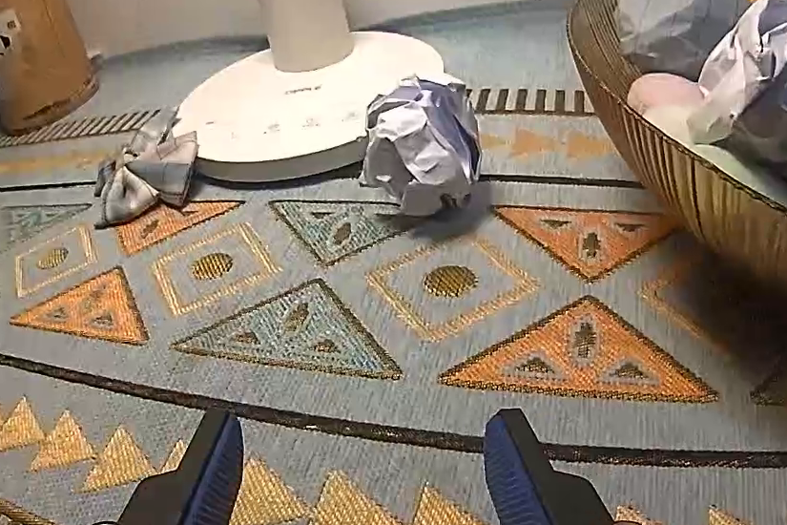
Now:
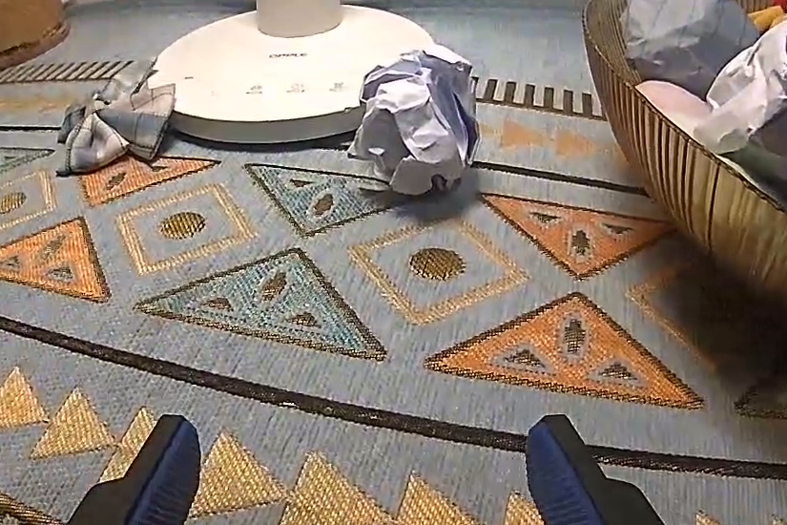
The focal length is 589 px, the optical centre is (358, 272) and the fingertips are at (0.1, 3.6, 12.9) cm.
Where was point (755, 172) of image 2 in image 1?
[746, 157]
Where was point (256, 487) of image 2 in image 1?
[282, 505]
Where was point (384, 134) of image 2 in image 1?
[387, 162]
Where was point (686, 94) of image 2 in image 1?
[684, 83]
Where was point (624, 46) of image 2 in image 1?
[618, 42]
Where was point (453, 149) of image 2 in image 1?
[456, 168]
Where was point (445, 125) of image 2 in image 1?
[445, 146]
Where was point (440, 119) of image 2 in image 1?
[440, 141]
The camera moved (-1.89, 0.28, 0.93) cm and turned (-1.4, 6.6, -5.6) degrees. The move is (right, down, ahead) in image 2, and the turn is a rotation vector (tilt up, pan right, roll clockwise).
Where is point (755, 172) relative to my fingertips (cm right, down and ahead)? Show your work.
Same point in image 1: (746, 157)
Lens distortion: too large to triangulate
Depth ≈ 14.3 cm
Right of the camera ≈ 11.7 cm
Down from the camera ≈ -3.0 cm
Offset = (right, down, depth) − fingertips = (11.7, -3.0, 14.3) − (0.1, 3.6, 12.9) = (11.6, -6.6, 1.4) cm
Between the fingers? no
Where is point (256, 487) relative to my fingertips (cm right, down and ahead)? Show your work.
Same point in image 1: (282, 505)
Lens distortion: small
With the camera's turn undone = (282, 505) rotated by (1.4, -6.6, 5.6) degrees = (191, 482)
Disparity in x = 191 − 256 = -65 px
Pixels from centre = 191 − 358 = -167 px
Depth = (focal length × move right − pixels from centre × move ahead) / disparity = (589 × (-1.89) − (-167) × 0.93) / (-65) = (-1113.21 − (-155.31)) / (-65) = -957.9 / (-65) = 14.7 cm
Right of the camera ≈ -2.7 cm
Down from the camera ≈ 5.7 cm
Offset = (right, down, depth) − fingertips = (-2.7, 5.7, 14.7) − (0.1, 3.6, 12.9) = (-2.8, 2.1, 1.8) cm
Between the fingers? no
